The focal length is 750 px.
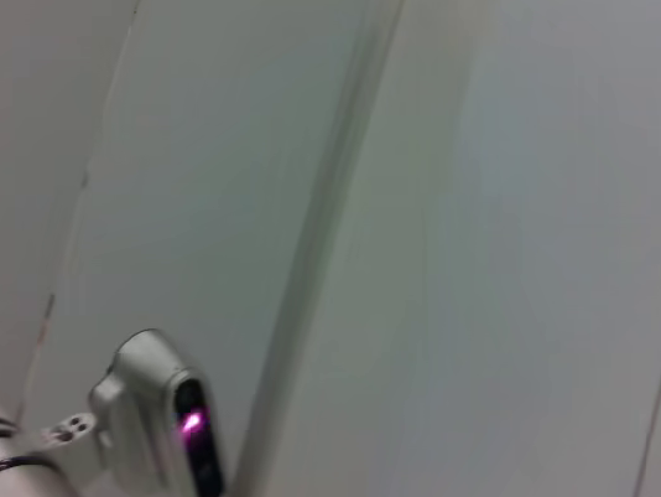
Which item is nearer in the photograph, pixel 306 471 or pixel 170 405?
pixel 170 405

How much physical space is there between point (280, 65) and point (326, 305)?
0.45 m

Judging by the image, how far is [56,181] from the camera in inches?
50.07

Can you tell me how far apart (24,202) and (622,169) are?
100.3 cm

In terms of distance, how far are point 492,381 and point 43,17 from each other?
99.1 centimetres

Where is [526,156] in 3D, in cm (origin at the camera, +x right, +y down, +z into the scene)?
(18.3, -8.5, 70.0)

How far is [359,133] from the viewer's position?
1157 millimetres

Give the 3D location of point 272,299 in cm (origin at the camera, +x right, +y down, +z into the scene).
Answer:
(-10.2, 9.0, 132.0)

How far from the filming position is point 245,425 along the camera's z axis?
1.33 m

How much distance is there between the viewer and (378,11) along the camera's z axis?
4.084 ft

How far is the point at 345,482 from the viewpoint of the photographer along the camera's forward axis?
0.90m

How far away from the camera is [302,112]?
1.30 metres

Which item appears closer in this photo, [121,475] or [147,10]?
[121,475]

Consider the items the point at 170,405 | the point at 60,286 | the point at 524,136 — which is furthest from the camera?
the point at 60,286

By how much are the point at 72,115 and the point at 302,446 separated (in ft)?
2.21

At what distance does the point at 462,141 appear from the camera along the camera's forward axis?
32.52 inches

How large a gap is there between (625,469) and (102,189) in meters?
0.99

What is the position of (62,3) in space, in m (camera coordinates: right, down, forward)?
(-0.444, -0.407, 1.264)

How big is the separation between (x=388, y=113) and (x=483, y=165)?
0.32 m

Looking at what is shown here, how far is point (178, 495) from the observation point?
0.37 metres

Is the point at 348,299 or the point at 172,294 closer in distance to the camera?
the point at 348,299

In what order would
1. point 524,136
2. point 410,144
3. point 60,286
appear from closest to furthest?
point 524,136 → point 410,144 → point 60,286

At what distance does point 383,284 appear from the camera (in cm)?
94.0
